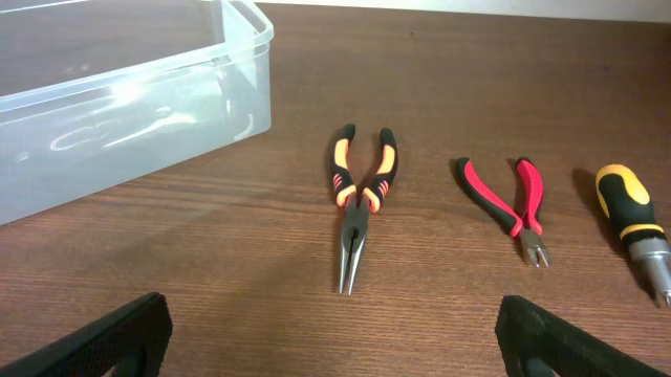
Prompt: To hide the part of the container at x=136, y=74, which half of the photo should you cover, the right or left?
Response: left

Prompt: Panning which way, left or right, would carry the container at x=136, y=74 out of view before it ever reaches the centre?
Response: right

